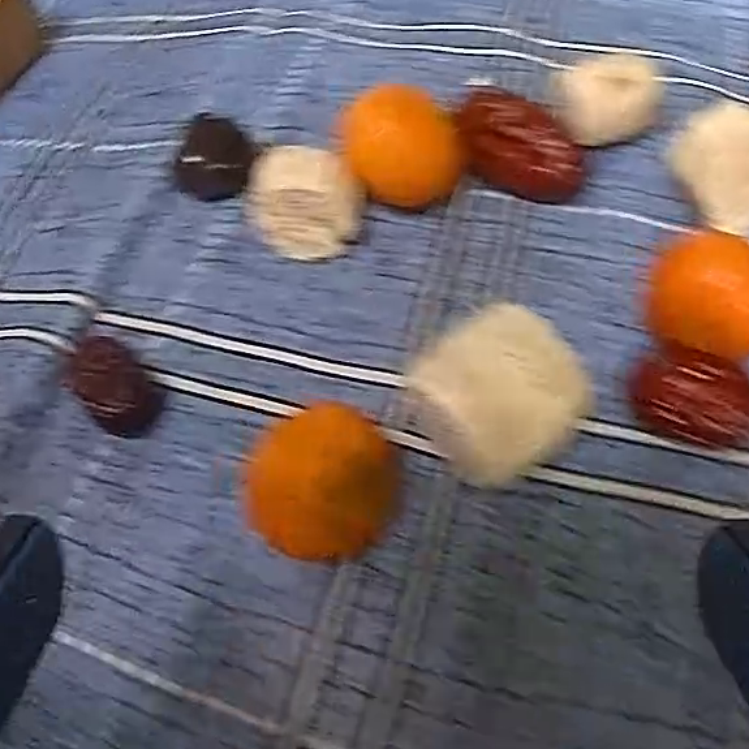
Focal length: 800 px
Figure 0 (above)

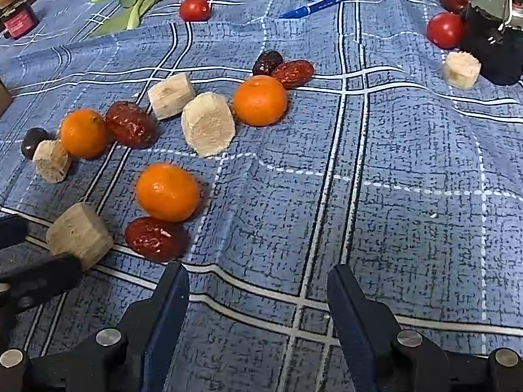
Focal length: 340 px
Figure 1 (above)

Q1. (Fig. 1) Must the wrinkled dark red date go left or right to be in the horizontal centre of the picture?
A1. right

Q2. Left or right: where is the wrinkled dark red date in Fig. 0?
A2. right

